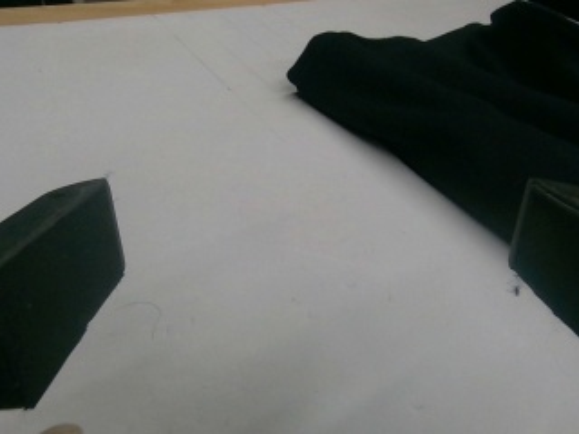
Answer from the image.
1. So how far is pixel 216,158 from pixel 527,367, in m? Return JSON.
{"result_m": 0.173}
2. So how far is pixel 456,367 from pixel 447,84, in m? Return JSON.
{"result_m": 0.198}
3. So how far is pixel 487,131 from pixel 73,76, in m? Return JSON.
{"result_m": 0.268}
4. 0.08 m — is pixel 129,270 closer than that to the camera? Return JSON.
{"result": false}
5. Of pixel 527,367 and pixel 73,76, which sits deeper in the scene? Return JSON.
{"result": "pixel 73,76"}
